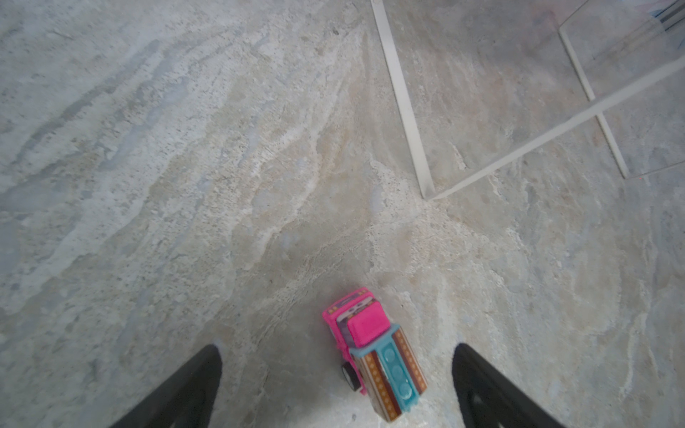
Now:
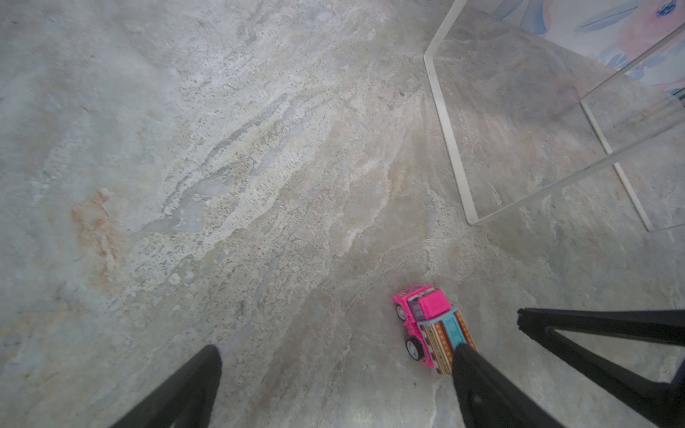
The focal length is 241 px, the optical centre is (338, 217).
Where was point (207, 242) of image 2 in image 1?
[28, 283]
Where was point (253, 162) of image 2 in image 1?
[104, 150]
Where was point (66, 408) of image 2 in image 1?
out of view
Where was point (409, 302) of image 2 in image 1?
[338, 323]
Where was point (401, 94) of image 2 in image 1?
[335, 32]
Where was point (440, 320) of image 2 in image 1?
[373, 349]
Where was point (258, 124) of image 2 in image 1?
[111, 91]
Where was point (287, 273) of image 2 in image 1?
[167, 307]
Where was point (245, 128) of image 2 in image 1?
[88, 99]
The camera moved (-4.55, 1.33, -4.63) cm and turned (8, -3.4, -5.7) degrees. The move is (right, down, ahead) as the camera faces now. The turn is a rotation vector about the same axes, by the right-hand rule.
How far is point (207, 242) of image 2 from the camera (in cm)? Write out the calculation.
Match in image 1: (28, 283)
Lens distortion: small
Without the rotation = (28, 283) rotated by (-8, 3.4, 5.7) degrees = (46, 284)
Parallax in x = 46 - 207 = -161 px
Pixels from centre = 46 - 338 = -292 px
Depth = (focal length * move right - pixels from centre * move ahead) / parallax = (241 * (-4.55) - (-292) * (-4.63)) / (-161) = (-1096.55 - 1351.96) / (-161) = -2448.51 / (-161) = 15.2 cm
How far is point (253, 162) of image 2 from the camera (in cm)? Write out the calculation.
Match in image 1: (104, 150)
Lens distortion: small
Without the rotation = (104, 150) rotated by (-8, 3.4, 5.7) degrees = (143, 167)
Parallax in x = 143 - 253 = -110 px
Pixels from centre = 143 - 338 = -195 px
Depth = (focal length * move right - pixels from centre * move ahead) / parallax = (241 * (-4.55) - (-195) * (-4.63)) / (-110) = (-1096.55 - 902.85) / (-110) = -1999.4 / (-110) = 18.2 cm
